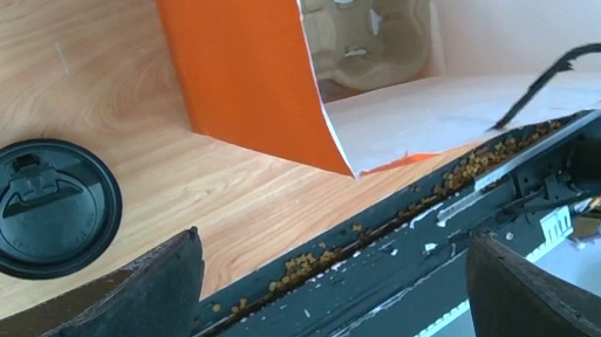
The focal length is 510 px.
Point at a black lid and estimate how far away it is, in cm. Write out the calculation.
Pixel: (41, 205)
Edges: (41, 139), (41, 277)
Size in pixels = 277 - 139 = 138 px
Real size ~ 9.1 cm
Distance from the camera = focal length * real size / size in pixels = 510 * 9.1 / 138 = 33.6 cm
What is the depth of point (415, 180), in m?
0.512
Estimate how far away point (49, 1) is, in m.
0.342
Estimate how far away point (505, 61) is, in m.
0.375
